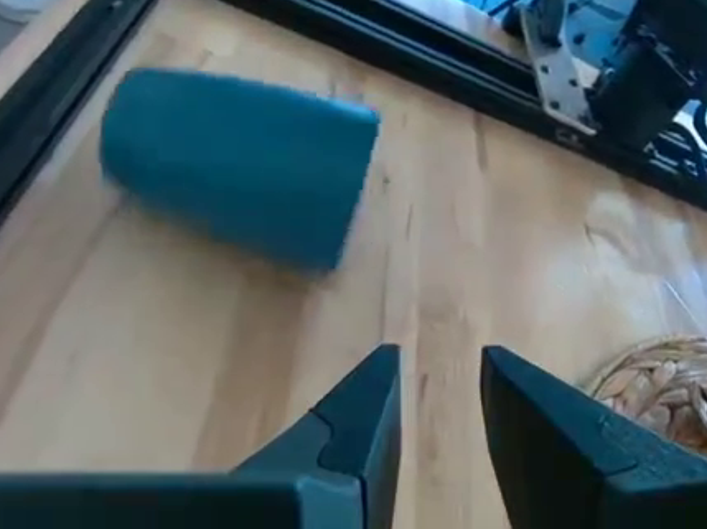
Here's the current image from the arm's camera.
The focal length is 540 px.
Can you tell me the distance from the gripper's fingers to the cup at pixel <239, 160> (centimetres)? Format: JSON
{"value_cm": 13.6}

